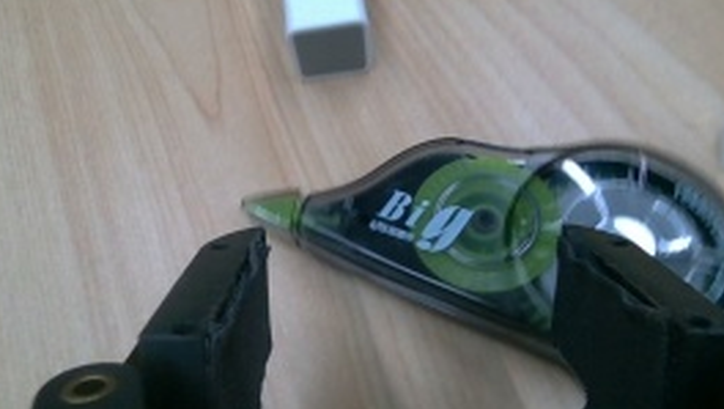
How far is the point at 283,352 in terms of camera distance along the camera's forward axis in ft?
0.416

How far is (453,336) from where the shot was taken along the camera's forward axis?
0.126m

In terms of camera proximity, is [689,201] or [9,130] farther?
[9,130]

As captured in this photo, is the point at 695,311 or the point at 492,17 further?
the point at 492,17

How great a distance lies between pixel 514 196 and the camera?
110mm

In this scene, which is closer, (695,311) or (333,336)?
(695,311)

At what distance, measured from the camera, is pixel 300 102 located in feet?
0.510

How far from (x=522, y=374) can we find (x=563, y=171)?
4.4 centimetres

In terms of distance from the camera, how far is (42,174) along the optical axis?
15.1cm

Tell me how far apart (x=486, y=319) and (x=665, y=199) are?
1.60 inches

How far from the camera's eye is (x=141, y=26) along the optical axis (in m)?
0.171

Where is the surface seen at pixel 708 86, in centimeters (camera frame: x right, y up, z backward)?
(8.7, 2.9, -14.9)

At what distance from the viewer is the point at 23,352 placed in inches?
5.14

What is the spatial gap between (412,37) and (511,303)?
0.271ft

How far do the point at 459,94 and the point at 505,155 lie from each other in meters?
0.034

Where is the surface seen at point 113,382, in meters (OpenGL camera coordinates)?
(-0.027, -0.019, -0.064)

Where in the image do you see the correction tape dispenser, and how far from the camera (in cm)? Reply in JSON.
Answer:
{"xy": [497, 240], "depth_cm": 11.6}

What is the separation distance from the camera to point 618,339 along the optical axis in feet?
0.250
